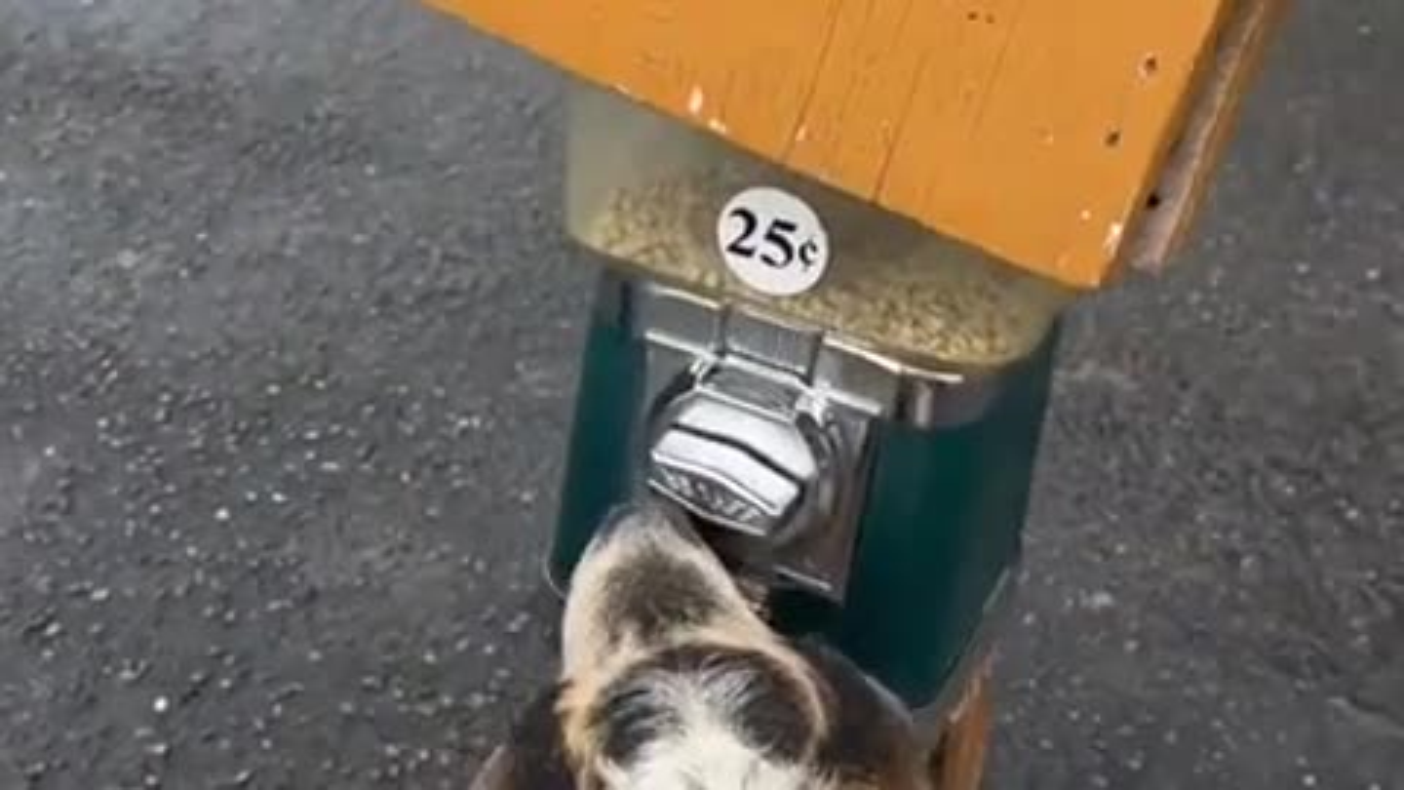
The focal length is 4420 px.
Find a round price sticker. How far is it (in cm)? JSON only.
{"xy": [773, 241], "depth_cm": 149.6}
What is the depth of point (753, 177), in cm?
149.5
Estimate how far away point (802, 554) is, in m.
1.568
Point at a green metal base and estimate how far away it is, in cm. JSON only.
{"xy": [899, 525], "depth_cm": 162.6}
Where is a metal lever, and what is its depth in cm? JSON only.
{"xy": [747, 454], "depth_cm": 151.7}
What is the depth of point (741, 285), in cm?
151.3
